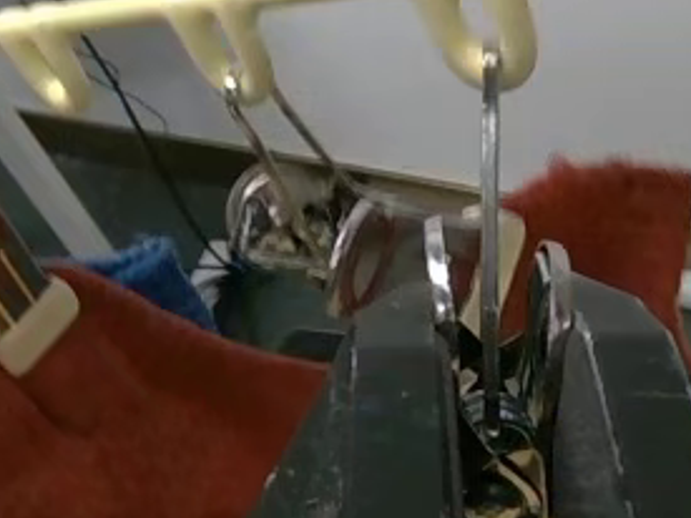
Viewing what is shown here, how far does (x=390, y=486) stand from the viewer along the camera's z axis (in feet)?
0.220

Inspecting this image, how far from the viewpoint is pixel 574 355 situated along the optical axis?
82 millimetres

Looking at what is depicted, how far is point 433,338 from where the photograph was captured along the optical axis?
81mm

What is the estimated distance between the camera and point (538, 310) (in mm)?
92

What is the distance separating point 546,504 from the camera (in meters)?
0.091

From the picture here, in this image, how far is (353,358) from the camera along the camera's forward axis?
0.263ft

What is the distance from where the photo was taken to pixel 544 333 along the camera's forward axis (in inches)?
3.48

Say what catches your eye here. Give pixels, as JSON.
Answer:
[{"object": "small metal clip", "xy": [496, 267]}]
